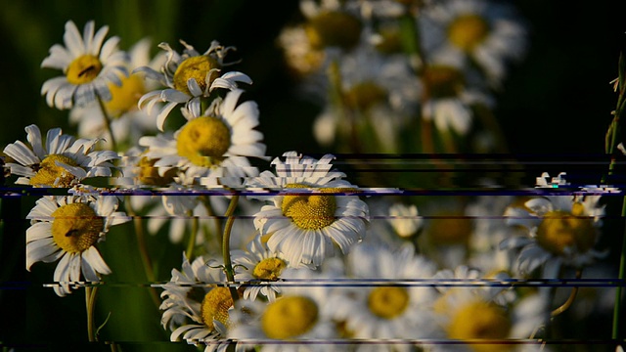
In the real world, the longest dimension of the yellow pollen disc at (566, 231) is about 1.6 cm.
In the real world, the longest dimension of the daisy flower at (210, 141) is about 3.2 cm.
As far as I can tell, the yellow pollen disc at (566, 231) is 24.8 cm from the camera.
The z-distance from the camera to the daisy flower at (210, 141) is 24.3 cm.
